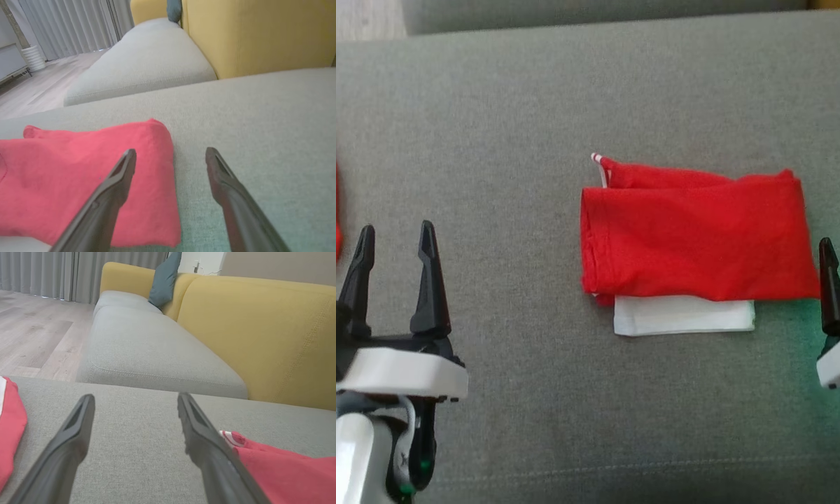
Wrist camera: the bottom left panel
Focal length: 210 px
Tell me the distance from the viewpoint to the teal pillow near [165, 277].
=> 1802 millimetres.
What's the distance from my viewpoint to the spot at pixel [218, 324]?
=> 1071 millimetres.
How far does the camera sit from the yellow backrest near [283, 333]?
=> 711 millimetres.
